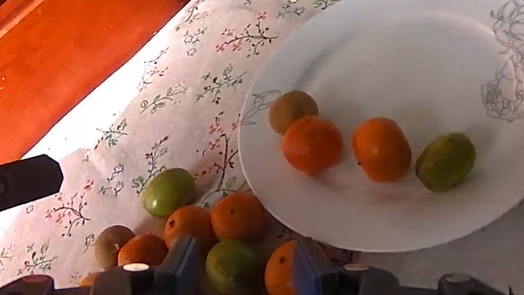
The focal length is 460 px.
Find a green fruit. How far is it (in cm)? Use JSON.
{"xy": [446, 161], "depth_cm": 19.8}
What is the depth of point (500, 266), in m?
0.18
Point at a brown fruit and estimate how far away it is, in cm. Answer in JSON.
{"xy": [292, 110], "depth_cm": 26.4}
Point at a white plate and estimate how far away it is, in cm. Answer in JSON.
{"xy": [402, 45], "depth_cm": 28.4}
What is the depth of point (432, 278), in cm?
19.0
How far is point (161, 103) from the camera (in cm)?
38.2
